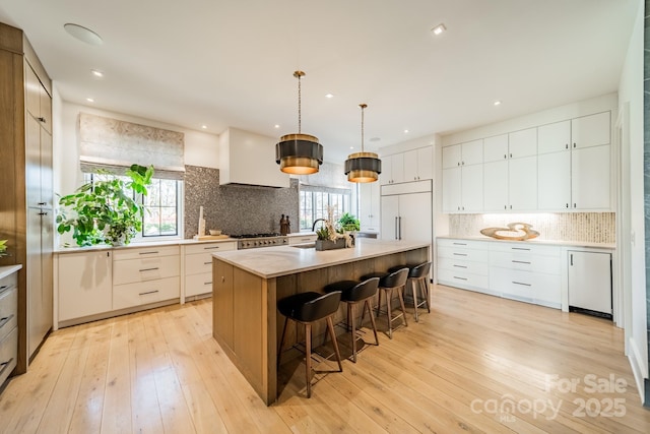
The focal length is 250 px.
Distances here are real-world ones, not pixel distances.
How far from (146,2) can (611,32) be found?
3.70 meters

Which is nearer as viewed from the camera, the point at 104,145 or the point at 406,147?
the point at 104,145

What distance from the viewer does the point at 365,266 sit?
3037 millimetres

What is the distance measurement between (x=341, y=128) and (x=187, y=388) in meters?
4.04

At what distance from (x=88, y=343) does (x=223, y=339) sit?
1486 millimetres

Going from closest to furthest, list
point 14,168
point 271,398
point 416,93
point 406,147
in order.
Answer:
point 271,398, point 14,168, point 416,93, point 406,147

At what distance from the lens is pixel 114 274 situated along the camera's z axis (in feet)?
10.4

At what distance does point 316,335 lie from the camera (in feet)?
8.16

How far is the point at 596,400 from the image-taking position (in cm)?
176

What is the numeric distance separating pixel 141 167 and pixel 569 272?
20.3 ft

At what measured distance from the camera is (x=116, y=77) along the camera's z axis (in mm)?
2721

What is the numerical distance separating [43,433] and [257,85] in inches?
130

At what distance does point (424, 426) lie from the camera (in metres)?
1.53

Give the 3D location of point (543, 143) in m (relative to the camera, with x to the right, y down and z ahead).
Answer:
(3.26, -1.09, 3.68)

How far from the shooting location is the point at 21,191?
2078 mm

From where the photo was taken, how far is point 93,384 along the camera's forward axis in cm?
194

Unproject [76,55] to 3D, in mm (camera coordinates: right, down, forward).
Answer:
(-2369, -1541, 2354)

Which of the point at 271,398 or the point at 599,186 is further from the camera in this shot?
the point at 599,186

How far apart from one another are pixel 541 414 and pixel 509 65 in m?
3.04

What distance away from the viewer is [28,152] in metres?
2.17

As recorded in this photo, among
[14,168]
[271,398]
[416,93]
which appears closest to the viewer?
[271,398]

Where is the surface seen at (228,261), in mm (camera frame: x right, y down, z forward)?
(-862, 397, 2191)

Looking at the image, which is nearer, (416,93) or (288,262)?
(288,262)
